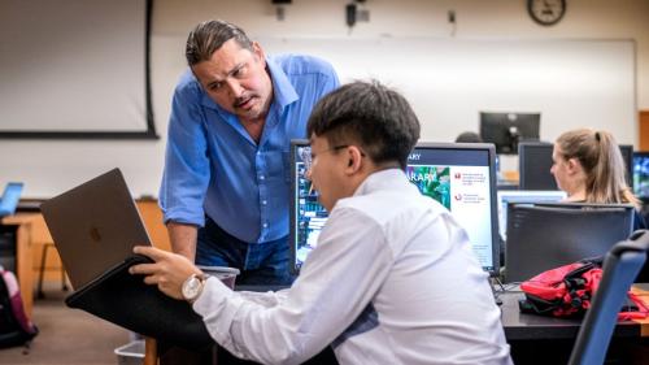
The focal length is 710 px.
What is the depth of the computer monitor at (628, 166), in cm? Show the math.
Endpoints: (628, 144), (628, 186)
Physical size ≈ 21.1 cm
Size in pixels = 186 - 144 = 42 px
Distance from the camera = focal length · physical size / size in pixels = 710 · 21.1 / 42 = 356.7 cm
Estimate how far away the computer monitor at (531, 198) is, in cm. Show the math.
Endpoints: (497, 196), (565, 196)
Physical size ≈ 25.9 cm
Size in pixels = 565 - 497 = 68 px
Distance from the camera = focal length · physical size / size in pixels = 710 · 25.9 / 68 = 270.4 cm
